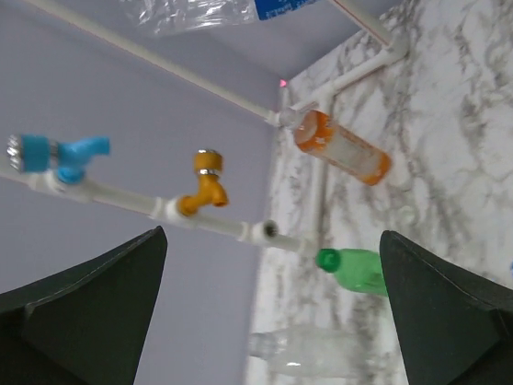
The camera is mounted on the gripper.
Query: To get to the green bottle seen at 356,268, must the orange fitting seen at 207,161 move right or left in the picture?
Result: right
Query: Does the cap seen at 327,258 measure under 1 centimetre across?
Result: no
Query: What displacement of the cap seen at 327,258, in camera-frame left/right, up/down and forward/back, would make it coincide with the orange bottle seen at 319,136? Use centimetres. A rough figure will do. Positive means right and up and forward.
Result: [0, 17, 7]
